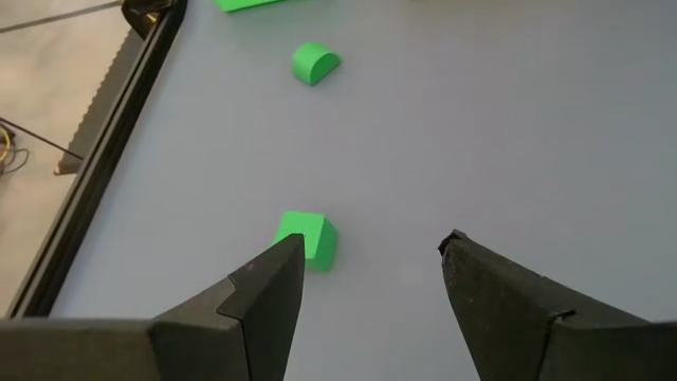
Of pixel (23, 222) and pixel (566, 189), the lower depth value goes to pixel (566, 189).
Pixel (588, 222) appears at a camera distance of 20.0 cm.
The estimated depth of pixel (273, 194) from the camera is 27.4 cm.
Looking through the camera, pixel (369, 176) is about 25.6 cm away.
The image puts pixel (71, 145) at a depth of 189.7 cm.
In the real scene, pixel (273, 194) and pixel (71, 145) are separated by 219.8 cm, point to point.
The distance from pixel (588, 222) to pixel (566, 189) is 2.4 cm.
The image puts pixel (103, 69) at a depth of 220.1 cm.
